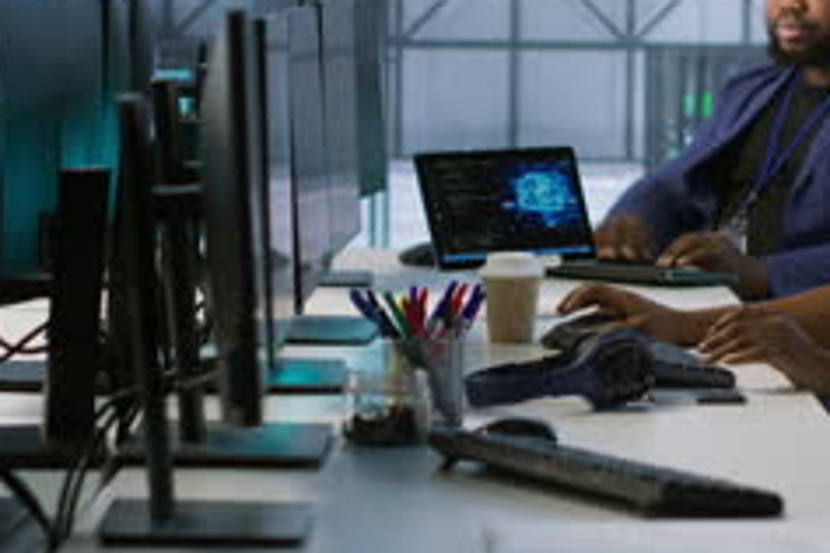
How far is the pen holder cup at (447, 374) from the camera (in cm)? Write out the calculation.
Endpoints: (445, 333), (449, 427)
Real span ≈ 10.4 cm
Span in the image = sqrt((449 - 445)^2 + (427 - 333)^2) = 94 px
Focal length ≈ 2060 px
Distance from the camera = focal length * real span / span in the image = 2060 * 10.4 / 94 = 227.9 cm
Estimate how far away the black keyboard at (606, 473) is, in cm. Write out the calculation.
Endpoints: (428, 438), (781, 516)
Real span ≈ 33.4 cm
Span in the image = sqrt((781 - 428)^2 + (516 - 438)^2) = 362 px
Distance from the camera = focal length * real span / span in the image = 2060 * 33.4 / 362 = 190.1 cm
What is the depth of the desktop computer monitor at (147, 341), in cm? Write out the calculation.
Endpoints: (141, 96), (130, 545)
Real span ≈ 39.1 cm
Span in the image = sqrt((141 - 130)^2 + (545 - 96)^2) = 449 px
Distance from the camera = focal length * real span / span in the image = 2060 * 39.1 / 449 = 179.4 cm
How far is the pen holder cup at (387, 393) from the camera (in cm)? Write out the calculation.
Endpoints: (385, 340), (385, 447)
Real span ≈ 11.6 cm
Span in the image = 447 - 340 = 107 px
Distance from the camera = focal length * real span / span in the image = 2060 * 11.6 / 107 = 223.3 cm
